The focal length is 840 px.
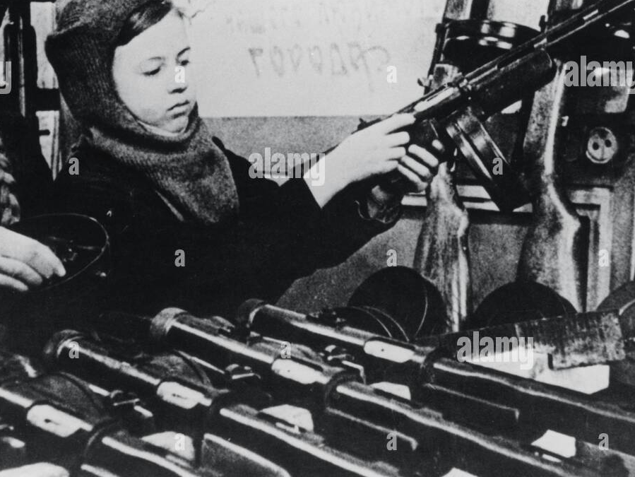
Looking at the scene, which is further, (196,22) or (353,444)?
(196,22)

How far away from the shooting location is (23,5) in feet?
6.86

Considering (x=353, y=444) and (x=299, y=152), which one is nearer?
(x=353, y=444)

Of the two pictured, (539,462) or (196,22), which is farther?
(196,22)

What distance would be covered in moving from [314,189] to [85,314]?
65 centimetres

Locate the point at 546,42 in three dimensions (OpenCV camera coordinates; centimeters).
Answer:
(50, -43, 183)

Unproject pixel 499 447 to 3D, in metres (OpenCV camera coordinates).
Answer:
(0.33, 0.38, 1.55)

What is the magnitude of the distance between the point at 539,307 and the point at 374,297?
15.7 inches

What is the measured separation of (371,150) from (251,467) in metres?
0.81

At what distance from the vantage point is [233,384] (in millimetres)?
1828

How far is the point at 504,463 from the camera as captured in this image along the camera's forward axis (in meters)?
1.55

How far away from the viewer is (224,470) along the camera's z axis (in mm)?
1653

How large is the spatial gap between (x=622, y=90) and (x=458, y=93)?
35cm

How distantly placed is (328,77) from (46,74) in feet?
2.39

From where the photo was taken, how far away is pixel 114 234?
207 cm

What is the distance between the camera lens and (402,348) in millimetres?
1810

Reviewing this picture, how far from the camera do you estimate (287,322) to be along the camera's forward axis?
79.7 inches

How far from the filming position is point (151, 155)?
208 cm

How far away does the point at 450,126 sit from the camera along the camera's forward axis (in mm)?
1925

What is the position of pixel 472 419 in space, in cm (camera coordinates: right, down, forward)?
(31, 36, 169)

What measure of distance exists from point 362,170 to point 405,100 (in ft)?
0.64
